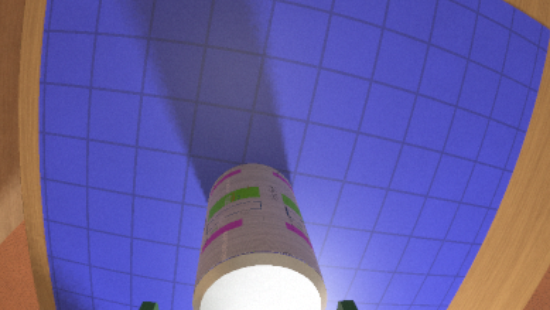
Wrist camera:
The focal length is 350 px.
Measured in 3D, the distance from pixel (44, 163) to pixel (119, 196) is 7 cm.
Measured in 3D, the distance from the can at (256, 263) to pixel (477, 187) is 24 cm.
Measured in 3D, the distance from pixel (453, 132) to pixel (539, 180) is 14 cm.
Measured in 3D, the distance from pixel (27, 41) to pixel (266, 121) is 19 cm.
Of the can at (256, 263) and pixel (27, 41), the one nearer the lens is the can at (256, 263).
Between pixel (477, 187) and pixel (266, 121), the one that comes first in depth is pixel (266, 121).
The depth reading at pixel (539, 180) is 30 cm.
